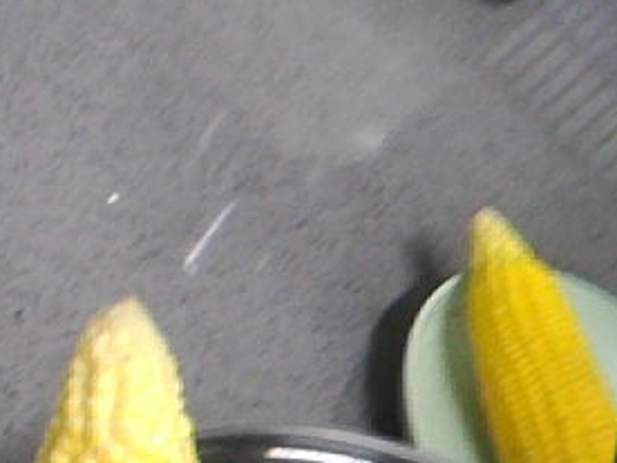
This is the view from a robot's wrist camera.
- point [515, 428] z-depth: 0.44 metres
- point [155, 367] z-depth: 0.18 metres
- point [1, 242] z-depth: 0.40 metres
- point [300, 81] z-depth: 0.57 metres
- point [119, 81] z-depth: 0.49 metres
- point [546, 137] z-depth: 0.67 metres
